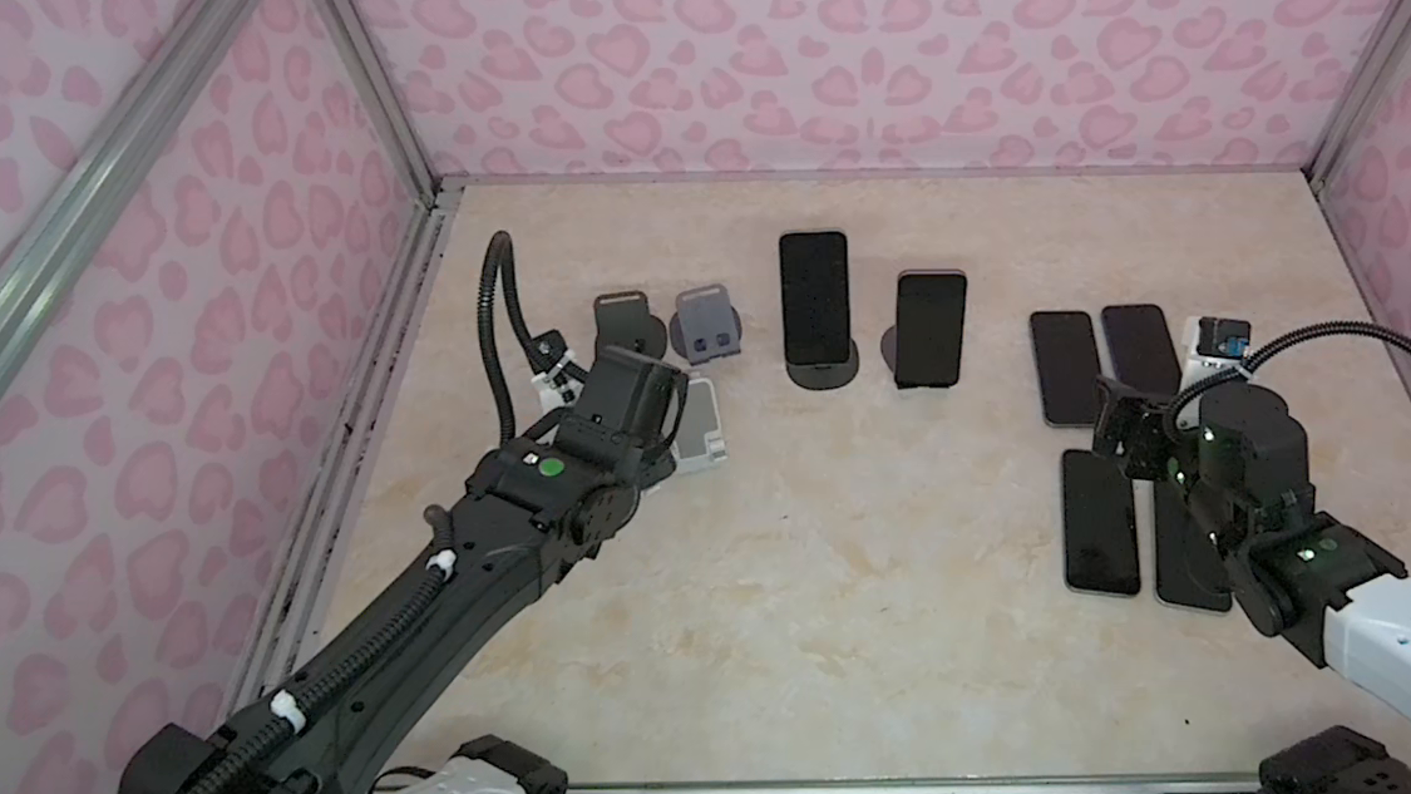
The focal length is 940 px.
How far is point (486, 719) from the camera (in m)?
0.814
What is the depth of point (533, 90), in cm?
115.0
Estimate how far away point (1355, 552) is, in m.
0.608
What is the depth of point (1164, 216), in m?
1.199
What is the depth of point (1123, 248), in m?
1.166
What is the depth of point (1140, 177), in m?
1.240
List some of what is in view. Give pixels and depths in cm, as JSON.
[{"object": "grey round phone stand", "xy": [705, 326], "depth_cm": 102.8}]
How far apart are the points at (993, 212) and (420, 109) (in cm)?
73.2
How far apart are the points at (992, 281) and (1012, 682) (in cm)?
45.7
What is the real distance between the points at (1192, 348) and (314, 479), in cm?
89.3
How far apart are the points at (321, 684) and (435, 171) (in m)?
0.909
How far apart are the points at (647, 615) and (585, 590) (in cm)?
6.6
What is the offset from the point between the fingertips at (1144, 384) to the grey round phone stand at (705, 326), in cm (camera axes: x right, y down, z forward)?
-42.1, -4.0, 17.5
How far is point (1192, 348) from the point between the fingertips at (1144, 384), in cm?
11.2
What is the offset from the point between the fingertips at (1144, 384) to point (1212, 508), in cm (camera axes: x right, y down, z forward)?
-1.1, 6.6, -17.6
